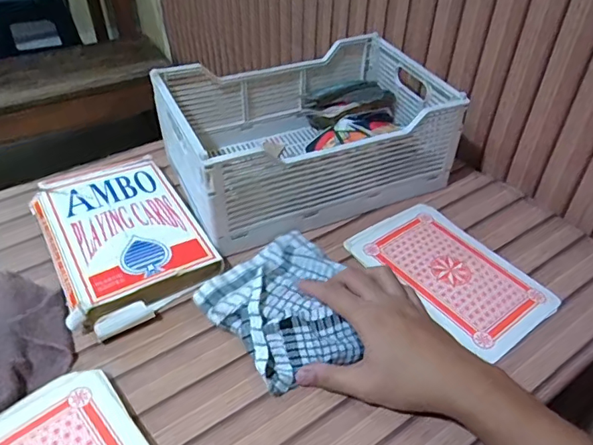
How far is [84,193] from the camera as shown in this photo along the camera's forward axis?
55.6 cm

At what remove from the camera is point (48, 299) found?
0.477 meters

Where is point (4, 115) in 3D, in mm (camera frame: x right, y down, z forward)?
(-759, -278, 1330)

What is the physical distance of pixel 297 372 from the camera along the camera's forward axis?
1.343ft

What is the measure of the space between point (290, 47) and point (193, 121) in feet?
1.321

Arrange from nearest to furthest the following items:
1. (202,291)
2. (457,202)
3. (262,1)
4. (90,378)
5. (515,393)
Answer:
(515,393), (90,378), (202,291), (457,202), (262,1)

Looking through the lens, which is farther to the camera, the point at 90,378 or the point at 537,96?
the point at 537,96

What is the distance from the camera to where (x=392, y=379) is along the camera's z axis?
381 mm

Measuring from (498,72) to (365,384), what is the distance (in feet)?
1.331

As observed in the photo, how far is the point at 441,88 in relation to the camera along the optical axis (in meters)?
0.572

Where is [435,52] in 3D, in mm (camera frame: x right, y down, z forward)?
(186, -227, 655)

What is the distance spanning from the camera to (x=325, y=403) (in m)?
0.403

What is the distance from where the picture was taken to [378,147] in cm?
54.2

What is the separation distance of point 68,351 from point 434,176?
431 mm

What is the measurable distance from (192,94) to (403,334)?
39.6cm

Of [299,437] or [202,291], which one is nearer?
[299,437]

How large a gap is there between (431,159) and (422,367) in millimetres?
283

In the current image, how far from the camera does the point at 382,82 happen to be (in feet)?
2.207

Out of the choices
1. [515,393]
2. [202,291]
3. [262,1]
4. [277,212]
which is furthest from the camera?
[262,1]

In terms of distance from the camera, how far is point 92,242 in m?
0.502

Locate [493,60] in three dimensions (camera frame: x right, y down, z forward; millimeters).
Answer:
(235, -193, 581)

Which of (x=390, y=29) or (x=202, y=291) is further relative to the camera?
(x=390, y=29)

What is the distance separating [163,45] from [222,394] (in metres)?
1.463
